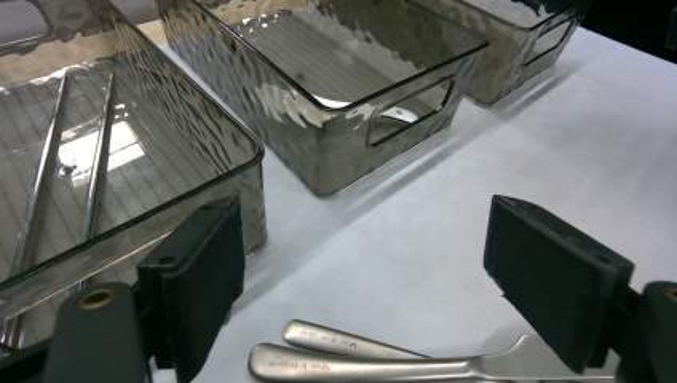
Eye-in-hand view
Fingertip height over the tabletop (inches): 3.8
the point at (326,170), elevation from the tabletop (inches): 1.1
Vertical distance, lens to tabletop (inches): 7.4
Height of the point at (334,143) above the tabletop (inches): 2.0
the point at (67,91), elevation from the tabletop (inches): 0.0
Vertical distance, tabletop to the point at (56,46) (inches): 0.8
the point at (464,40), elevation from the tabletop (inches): 2.8
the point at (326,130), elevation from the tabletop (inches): 2.4
